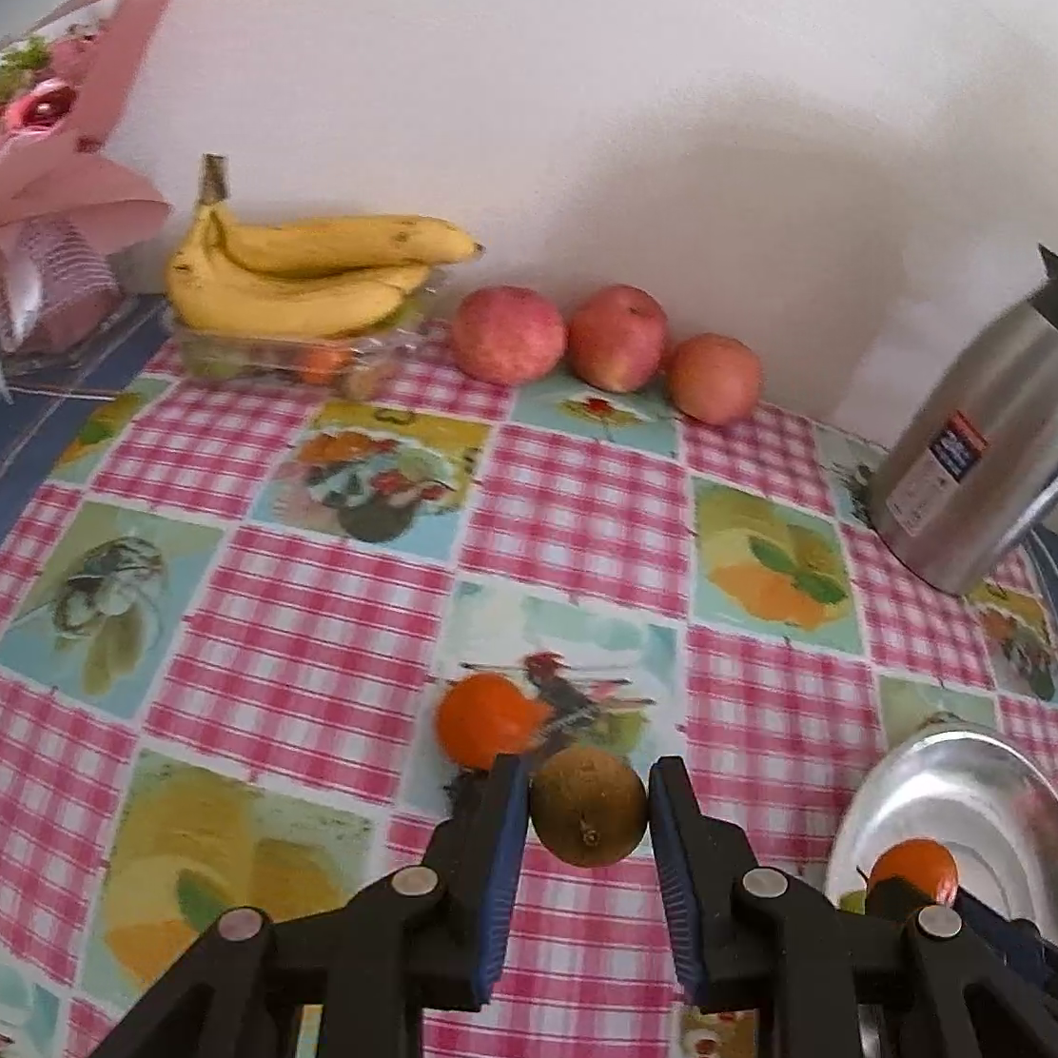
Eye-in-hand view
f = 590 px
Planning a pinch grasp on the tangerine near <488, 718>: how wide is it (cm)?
3.7
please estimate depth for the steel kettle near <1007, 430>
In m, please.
0.290
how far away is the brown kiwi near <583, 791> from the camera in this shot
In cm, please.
11.4
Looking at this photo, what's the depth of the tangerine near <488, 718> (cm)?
21.6
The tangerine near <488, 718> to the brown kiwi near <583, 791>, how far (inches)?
4.3
